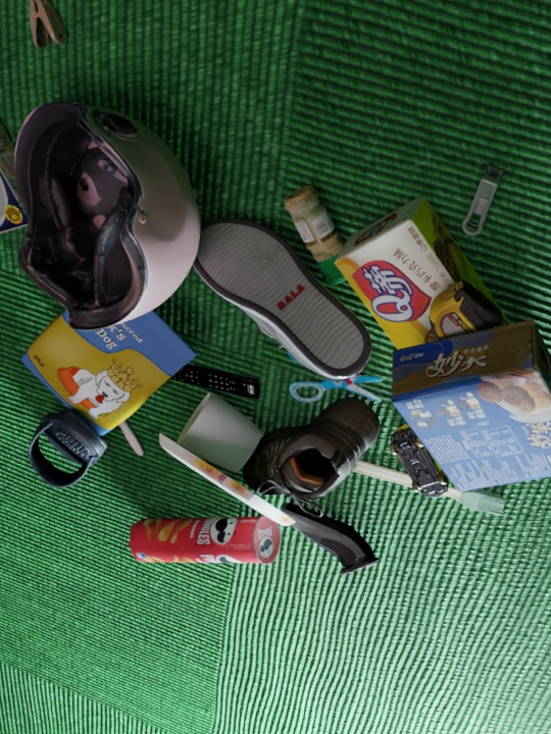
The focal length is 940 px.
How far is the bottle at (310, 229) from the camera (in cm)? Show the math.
Opposite edges: (293, 191), (341, 280)
Physical size across the line of sight ≈ 11.3 cm
Size in pixels = √((341 − 293)² + (280 − 191)²) = 101 px
Depth = focal length × physical size ÷ size in pixels = 940 × 11.3 ÷ 101 = 105.2 cm
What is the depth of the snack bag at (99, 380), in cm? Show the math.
Opposite edges: (61, 401), (155, 313)
Physical size across the line of sight ≈ 16.7 cm
Size in pixels = √((155 − 61)² + (401 − 313)²) = 129 px
Depth = focal length × physical size ÷ size in pixels = 940 × 16.7 ÷ 129 = 121.7 cm
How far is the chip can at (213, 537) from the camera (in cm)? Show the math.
Opposite edges: (129, 538), (281, 540)
Physical size across the line of sight ≈ 22.8 cm
Size in pixels = √((281 − 129)² + (540 − 538)²) = 152 px
Depth = focal length × physical size ÷ size in pixels = 940 × 22.8 ÷ 152 = 141.0 cm
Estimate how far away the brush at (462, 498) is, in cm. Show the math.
Opposite edges: (353, 469), (503, 508)
Physical size across the line of sight ≈ 20.4 cm
Size in pixels = √((503 − 353)² + (508 − 469)²) = 155 px
Depth = focal length × physical size ÷ size in pixels = 940 × 20.4 ÷ 155 = 123.7 cm
